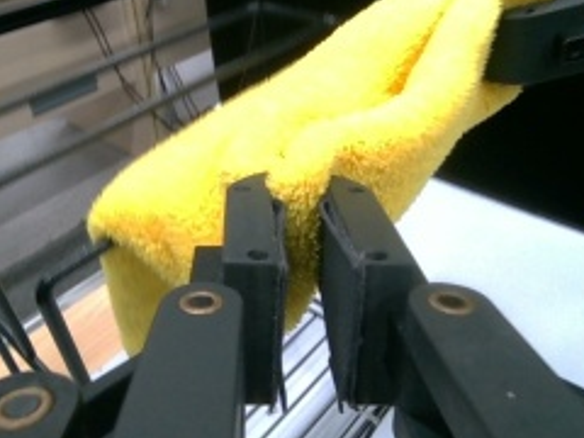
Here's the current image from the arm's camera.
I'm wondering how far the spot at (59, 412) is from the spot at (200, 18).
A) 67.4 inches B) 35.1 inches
A

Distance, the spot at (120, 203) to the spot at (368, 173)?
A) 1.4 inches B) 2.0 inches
B

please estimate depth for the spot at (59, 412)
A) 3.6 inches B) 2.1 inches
B

